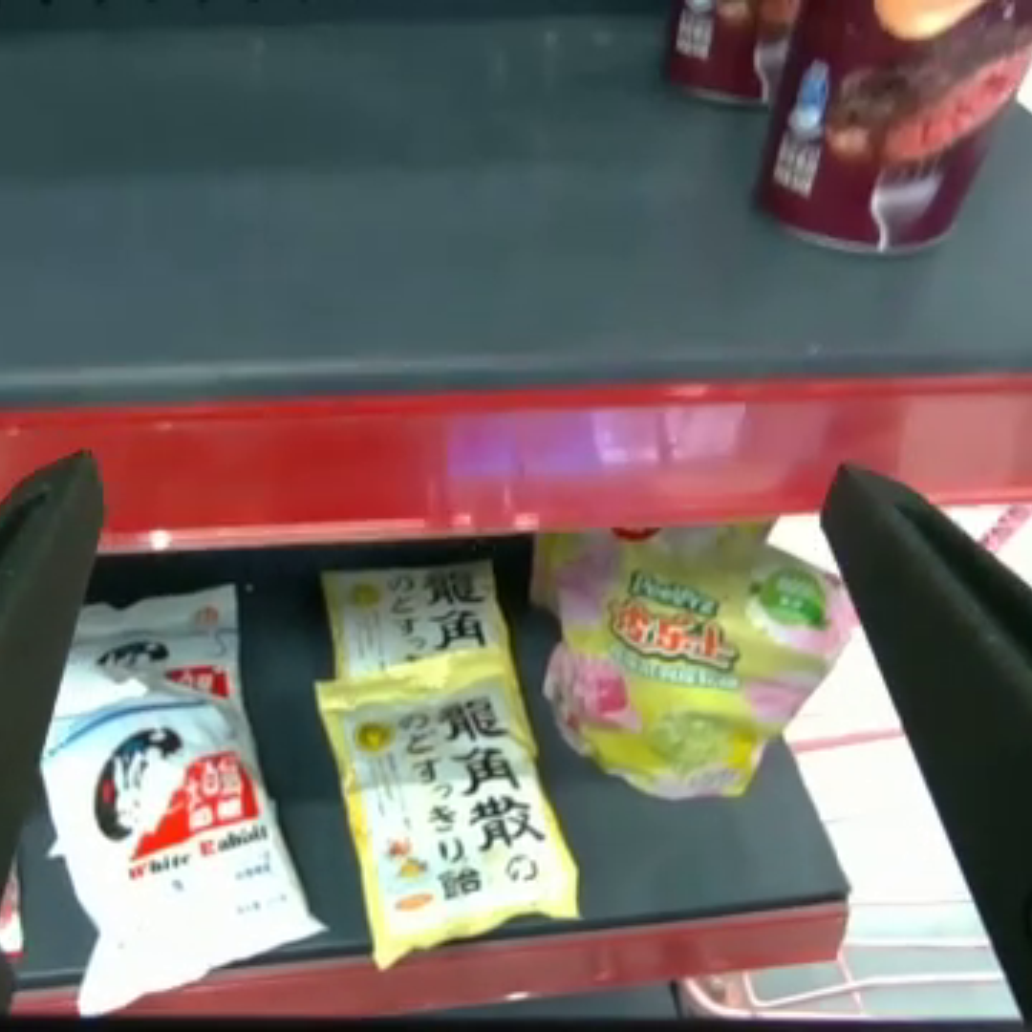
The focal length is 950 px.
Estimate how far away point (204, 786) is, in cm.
55.2
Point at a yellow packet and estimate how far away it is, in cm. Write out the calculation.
Pixel: (454, 829)
Edge pixels: (414, 663), (479, 934)
Size in the image = √((479 - 414)² + (934 - 663)²) = 279 px
Actual size ≈ 18.2 cm
Distance from the camera = focal length · actual size / size in the image = 950 · 18.2 / 279 = 62.0 cm
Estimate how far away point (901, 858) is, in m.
1.085
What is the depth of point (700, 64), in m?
0.382
